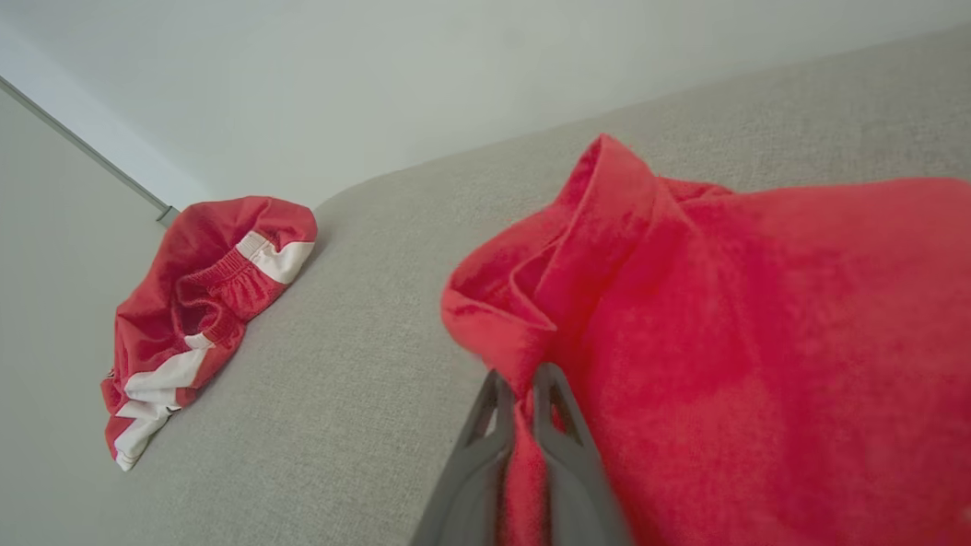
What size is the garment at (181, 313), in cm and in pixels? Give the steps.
Physical size ≈ 21.8 cm
Edge pixels: (107, 405), (275, 199)
Size in the image = √((275 - 107)² + (405 - 199)²) = 266 px
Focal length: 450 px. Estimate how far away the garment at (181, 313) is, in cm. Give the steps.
Distance from the camera = focal length × physical size / size in the image = 450 × 21.8 / 266 = 36.9 cm
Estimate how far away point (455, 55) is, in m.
0.479
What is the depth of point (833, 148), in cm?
19.2
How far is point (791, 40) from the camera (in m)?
0.352
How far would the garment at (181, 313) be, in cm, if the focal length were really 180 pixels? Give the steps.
Distance from the camera = focal length × physical size / size in the image = 180 × 21.8 / 266 = 14.8 cm
